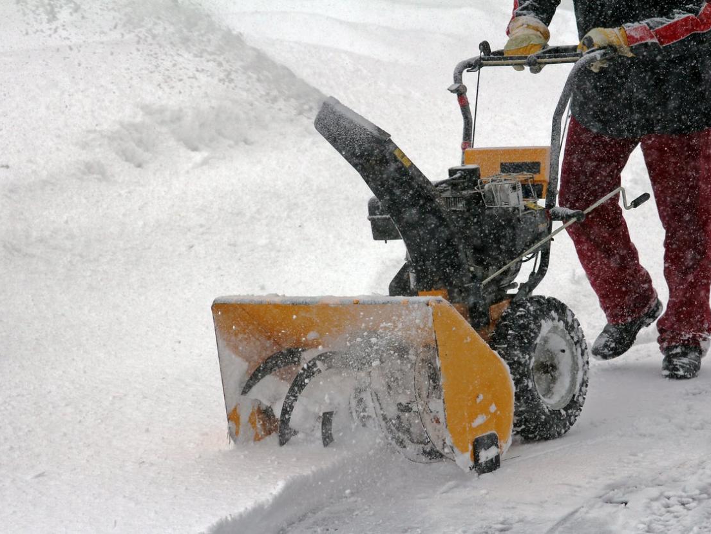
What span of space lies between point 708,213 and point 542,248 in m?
1.35

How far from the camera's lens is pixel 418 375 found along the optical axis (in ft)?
17.3

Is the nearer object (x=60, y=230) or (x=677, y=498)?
(x=677, y=498)

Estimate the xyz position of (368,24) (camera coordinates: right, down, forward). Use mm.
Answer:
(175, -3372, 21969)

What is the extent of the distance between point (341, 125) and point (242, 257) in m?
5.81

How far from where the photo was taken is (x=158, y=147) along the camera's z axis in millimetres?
12666

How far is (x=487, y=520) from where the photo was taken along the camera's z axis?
455 cm

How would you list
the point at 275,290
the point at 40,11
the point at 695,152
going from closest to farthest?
1. the point at 695,152
2. the point at 275,290
3. the point at 40,11

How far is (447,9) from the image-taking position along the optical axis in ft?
76.6

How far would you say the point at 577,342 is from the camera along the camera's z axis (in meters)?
5.98

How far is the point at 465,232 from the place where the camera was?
5660 millimetres

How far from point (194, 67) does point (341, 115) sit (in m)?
10.0

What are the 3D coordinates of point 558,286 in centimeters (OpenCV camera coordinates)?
(133, 12, 1036)

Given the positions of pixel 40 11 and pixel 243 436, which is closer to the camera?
pixel 243 436

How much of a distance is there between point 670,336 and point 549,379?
5.02ft

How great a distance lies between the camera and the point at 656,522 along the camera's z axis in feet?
14.3

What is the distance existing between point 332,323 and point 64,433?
4.37 ft

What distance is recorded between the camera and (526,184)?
648cm

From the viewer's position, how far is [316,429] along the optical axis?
5.72 m

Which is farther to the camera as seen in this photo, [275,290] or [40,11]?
[40,11]

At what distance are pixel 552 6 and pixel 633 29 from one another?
1.46 meters

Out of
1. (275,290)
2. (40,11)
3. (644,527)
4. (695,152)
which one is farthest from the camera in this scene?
(40,11)

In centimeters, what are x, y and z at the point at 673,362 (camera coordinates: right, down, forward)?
(142, 43, 704)
